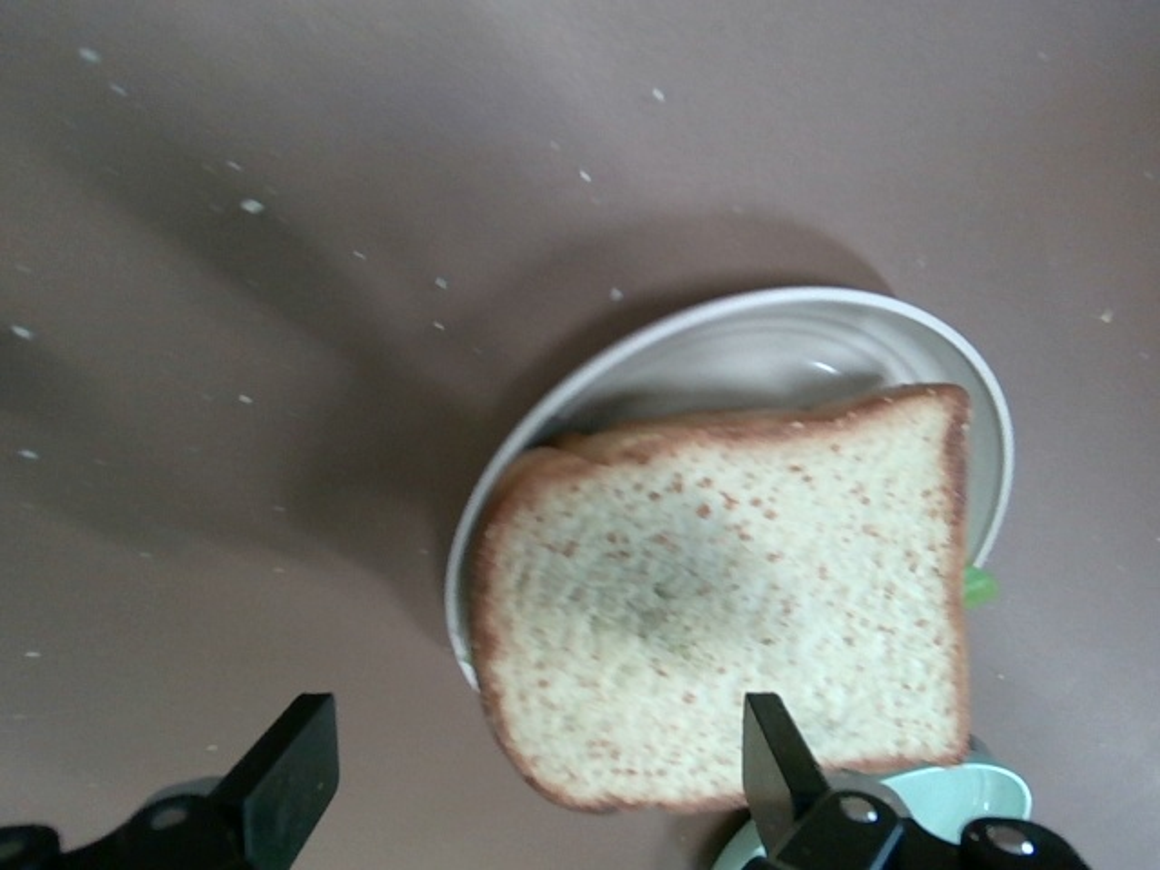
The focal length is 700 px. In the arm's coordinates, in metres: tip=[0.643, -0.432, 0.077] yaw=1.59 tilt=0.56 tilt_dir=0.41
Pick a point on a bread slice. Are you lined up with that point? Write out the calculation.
Bread slice: pixel (675, 566)
Spot straight below the gripper: (508, 559)
Offset right in the picture ≈ 0.049 m
Offset up in the picture ≈ -0.007 m
Picture right, in the arm's axes = (cos(yaw), sin(yaw)) = (cos(1.59), sin(1.59)) = (-0.019, 1.000)
Picture up, in the arm's axes = (-sin(yaw), cos(yaw)) = (-1.000, -0.019)
Move = offset right · picture right + offset up · picture up = 0.049 · (-0.019, 1.000) + (-0.007) · (-1.000, -0.019) = (0.006, 0.049) m
Goal = tip + move = (0.643, -0.432) + (0.006, 0.049) = (0.649, -0.383) m
Length of the move = √(0.006² + 0.049²) = 0.049 m
Lined up (within 0.02 m)? 0.049 ≥ 0.02, so no
